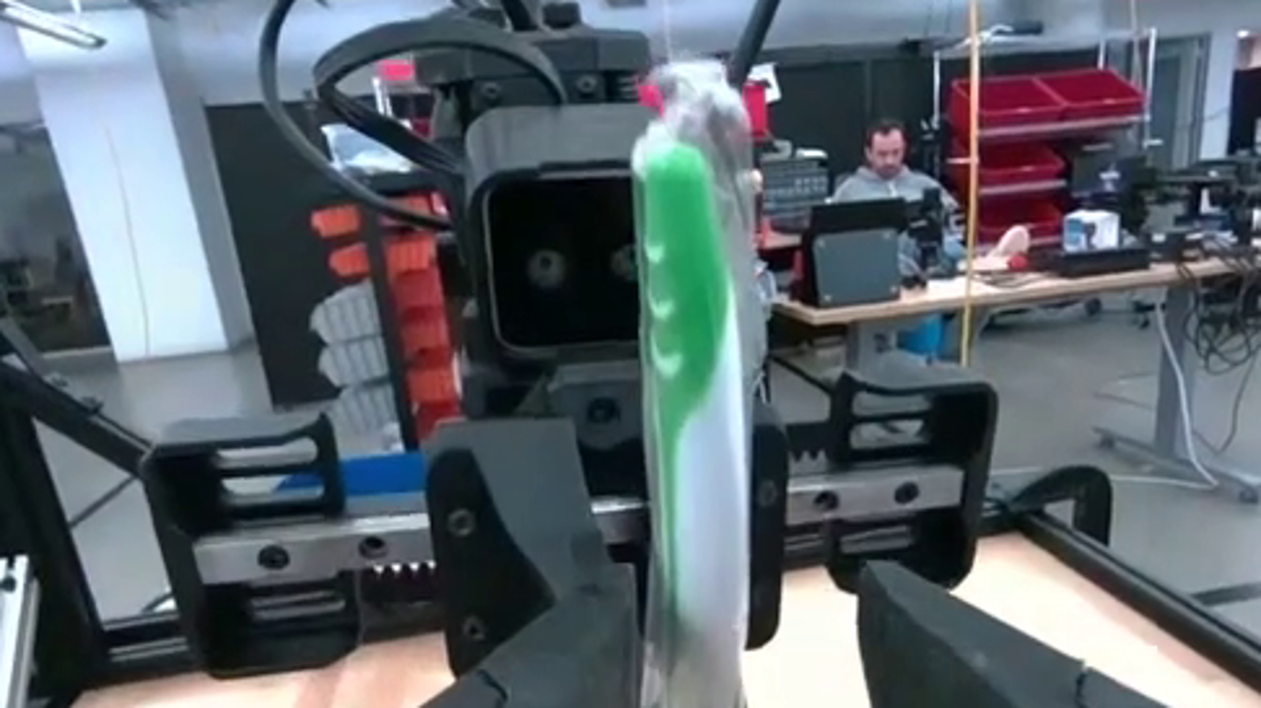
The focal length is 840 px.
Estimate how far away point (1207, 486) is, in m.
2.719
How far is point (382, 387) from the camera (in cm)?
257.1
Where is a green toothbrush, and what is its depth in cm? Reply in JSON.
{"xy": [691, 333], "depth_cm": 10.6}
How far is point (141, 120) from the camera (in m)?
4.533
